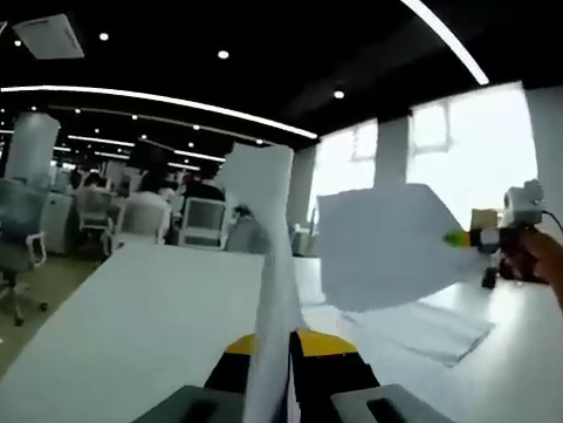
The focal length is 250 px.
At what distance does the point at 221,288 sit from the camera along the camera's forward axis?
1.875ft

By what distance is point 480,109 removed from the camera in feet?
6.400

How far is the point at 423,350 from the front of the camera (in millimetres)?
322

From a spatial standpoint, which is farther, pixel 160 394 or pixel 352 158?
pixel 352 158

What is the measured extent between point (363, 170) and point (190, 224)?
2779 mm

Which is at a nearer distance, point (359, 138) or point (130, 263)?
point (130, 263)

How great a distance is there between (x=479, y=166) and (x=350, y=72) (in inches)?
77.34

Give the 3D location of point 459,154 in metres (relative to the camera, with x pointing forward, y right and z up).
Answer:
(2.258, 2.051, 0.672)

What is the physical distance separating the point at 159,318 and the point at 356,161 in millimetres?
4058

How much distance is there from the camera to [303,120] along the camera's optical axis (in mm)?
4600

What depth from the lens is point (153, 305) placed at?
38.9 centimetres

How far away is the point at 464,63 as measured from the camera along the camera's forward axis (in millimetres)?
1506

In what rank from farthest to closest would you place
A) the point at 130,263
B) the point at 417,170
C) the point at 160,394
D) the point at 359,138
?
the point at 359,138
the point at 417,170
the point at 130,263
the point at 160,394

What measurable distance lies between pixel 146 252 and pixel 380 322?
29.82 inches

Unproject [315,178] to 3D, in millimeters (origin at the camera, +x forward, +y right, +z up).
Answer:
(5038, 700, 676)

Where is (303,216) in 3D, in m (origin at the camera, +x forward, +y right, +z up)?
(5.230, 0.473, -0.099)

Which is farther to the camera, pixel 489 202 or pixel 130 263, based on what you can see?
pixel 489 202

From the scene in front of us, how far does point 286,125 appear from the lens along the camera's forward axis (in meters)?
4.469

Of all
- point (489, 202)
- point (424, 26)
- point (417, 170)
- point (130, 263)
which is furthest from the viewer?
point (417, 170)

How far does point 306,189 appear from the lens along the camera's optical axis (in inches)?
210.09

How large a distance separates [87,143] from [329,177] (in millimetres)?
6340

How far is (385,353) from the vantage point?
0.325 metres

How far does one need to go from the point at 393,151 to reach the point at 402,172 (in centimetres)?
35.9
